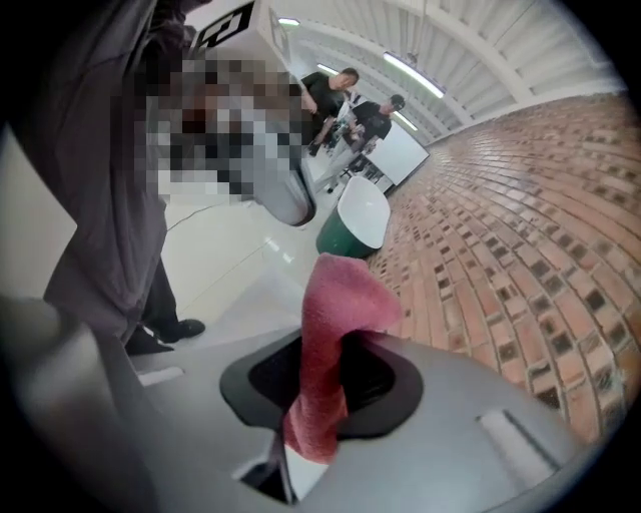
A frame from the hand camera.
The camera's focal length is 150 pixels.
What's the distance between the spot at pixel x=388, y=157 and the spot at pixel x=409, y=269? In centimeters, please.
289.6
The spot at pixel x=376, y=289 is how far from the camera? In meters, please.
0.083
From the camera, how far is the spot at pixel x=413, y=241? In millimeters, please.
957
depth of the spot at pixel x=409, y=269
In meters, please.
0.792
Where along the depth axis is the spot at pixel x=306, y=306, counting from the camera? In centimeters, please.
8.2
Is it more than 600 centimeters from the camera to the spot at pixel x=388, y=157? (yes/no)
no
